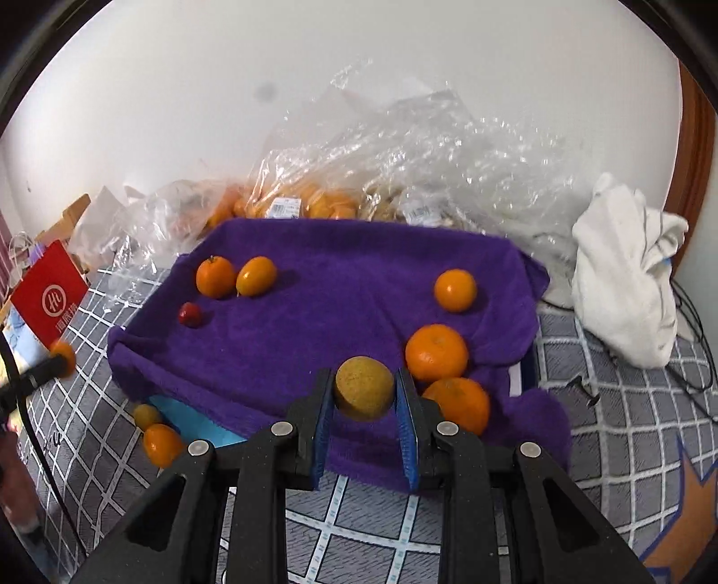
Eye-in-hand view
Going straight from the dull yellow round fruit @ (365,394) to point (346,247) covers 0.19 m.
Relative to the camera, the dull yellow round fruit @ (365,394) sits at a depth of 0.10 m.
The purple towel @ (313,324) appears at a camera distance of 0.22 m.
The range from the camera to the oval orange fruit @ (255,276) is 0.24 m.
